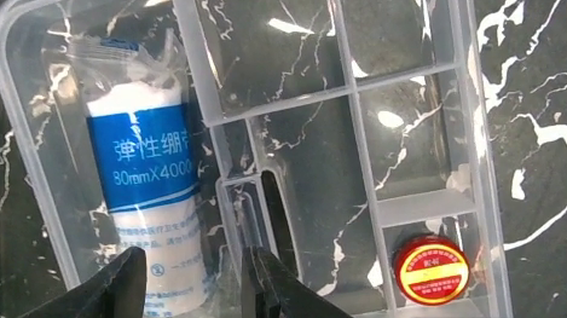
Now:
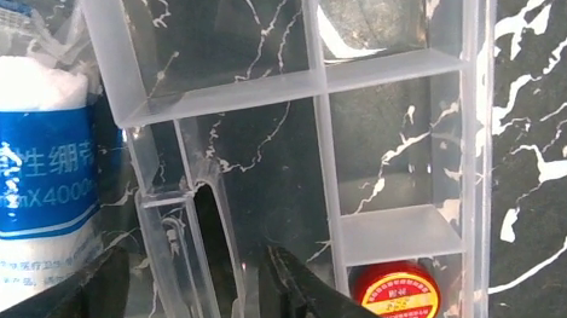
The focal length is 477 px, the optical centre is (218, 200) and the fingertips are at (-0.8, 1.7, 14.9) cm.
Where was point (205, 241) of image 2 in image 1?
[270, 211]
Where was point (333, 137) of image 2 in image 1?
[363, 125]
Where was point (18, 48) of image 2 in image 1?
[133, 75]
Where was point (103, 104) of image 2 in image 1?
[194, 105]
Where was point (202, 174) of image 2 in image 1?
[267, 158]
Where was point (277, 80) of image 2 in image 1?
[317, 79]
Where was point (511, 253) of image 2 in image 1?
[524, 210]
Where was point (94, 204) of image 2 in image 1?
[196, 179]
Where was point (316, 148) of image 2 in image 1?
[352, 134]
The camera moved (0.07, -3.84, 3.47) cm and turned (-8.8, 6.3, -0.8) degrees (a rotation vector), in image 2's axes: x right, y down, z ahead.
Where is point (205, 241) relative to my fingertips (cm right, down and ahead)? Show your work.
Match in image 1: (270, 211)
Lens distortion: small
Corrected for the turn = (270, 211) rotated by (8.8, -6.3, 0.8) degrees = (218, 138)
Shift in y = 138 - 241 = -103 px
Pixels from centre = 138 - 200 = -62 px
Depth = (focal length × move down - pixels from centre × move ahead) / shift = (477 × (-3.84) - (-62) × 3.47) / (-103) = (-1831.68 - (-215.14)) / (-103) = -1616.54 / (-103) = 15.7 cm
Right of the camera = (x - centre x) × depth / focal length = (205 - 218) × 15.7 / 477 = -0.4 cm
Down from the camera = (y - centre y) × depth / focal length = (241 - 200) × 15.7 / 477 = 1.3 cm
From the fingertips = (right, down, depth) - fingertips = (-0.4, 1.3, 15.7) - (-0.8, 1.7, 14.9) = (0.4, -0.4, 0.8) cm
If I closed now, would that point be between the fingertips? maybe
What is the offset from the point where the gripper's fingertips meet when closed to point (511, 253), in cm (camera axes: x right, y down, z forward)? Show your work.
Match in image 1: (524, 210)
Lens distortion: small
Corrected for the turn = (524, 210) rotated by (8.8, -6.3, 0.8) degrees = (457, 142)
Shift in y = 142 - 253 = -111 px
Pixels from centre = 142 - 200 = -58 px
Depth = (focal length × move down - pixels from centre × move ahead) / shift = (477 × (-3.84) - (-58) × 3.47) / (-111) = (-1831.68 - (-201.26)) / (-111) = -1630.42 / (-111) = 14.7 cm
Right of the camera ≈ 9.2 cm
Down from the camera ≈ 1.7 cm
From the fingertips = (right, down, depth) - fingertips = (9.2, 1.7, 14.7) - (-0.8, 1.7, 14.9) = (10.0, 0.0, -0.2) cm
If I closed now, would that point be between the fingertips? no
